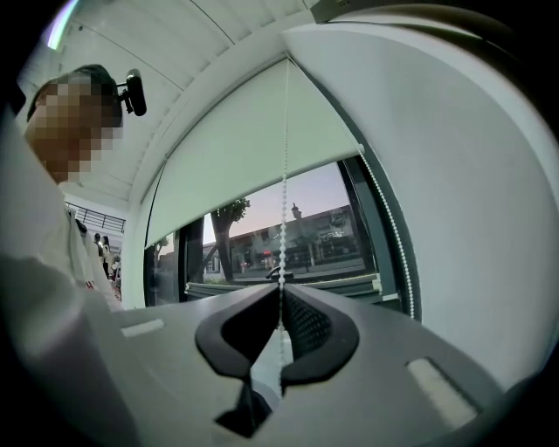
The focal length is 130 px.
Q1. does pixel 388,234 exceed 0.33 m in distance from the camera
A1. no

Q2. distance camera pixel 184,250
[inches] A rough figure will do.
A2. 23

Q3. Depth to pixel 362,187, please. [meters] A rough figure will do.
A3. 0.28

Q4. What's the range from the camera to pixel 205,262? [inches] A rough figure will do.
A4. 21

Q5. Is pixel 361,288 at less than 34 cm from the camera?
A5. yes

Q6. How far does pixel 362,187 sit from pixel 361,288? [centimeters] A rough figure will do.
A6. 23

